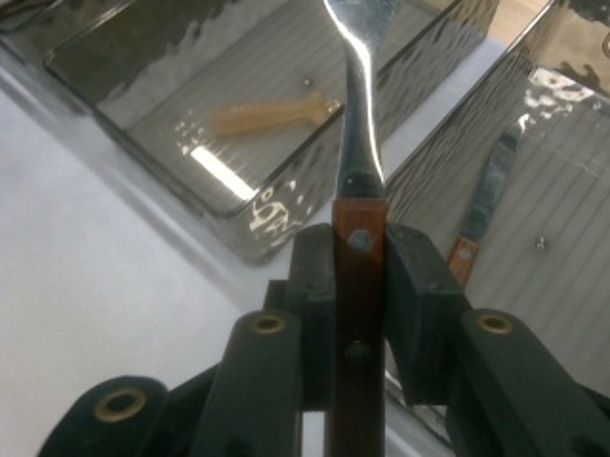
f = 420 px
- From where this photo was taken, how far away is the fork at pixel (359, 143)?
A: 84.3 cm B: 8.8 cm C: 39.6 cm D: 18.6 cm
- B
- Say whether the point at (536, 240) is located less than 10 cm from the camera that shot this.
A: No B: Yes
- A
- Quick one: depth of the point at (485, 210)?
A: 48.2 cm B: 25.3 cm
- B
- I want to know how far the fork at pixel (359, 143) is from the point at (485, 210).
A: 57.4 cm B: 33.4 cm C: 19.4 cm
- C
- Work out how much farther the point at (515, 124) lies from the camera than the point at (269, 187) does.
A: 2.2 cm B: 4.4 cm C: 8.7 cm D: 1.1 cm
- C
